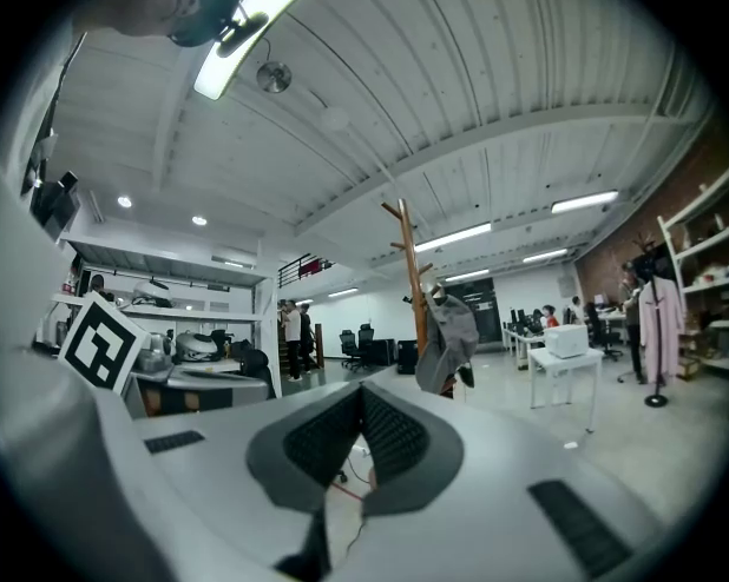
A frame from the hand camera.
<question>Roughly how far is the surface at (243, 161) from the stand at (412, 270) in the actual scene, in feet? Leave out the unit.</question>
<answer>6.4</answer>
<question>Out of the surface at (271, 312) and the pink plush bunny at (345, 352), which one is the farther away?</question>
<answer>Not in frame</answer>
